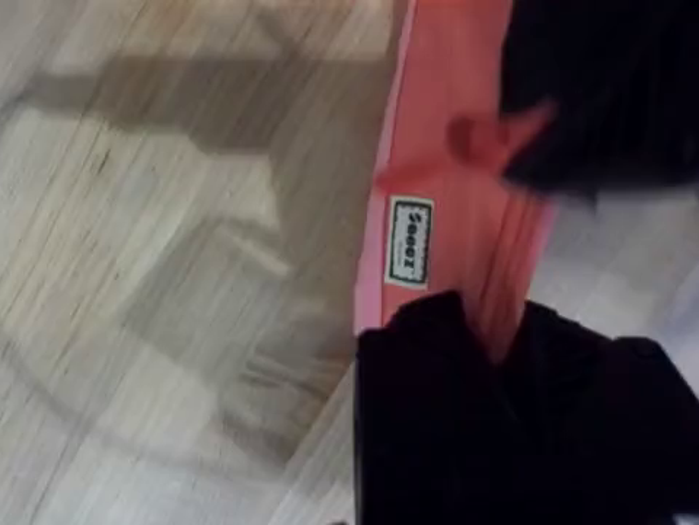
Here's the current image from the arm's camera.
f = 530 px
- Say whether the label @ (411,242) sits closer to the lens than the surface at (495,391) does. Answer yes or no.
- No
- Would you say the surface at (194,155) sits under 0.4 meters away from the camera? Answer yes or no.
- Yes
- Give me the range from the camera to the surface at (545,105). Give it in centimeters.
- ~13.7 centimeters
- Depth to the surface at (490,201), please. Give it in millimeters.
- ~171 millimeters
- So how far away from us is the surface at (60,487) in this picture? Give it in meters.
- ~0.250 meters
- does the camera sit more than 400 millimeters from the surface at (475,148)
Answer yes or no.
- No
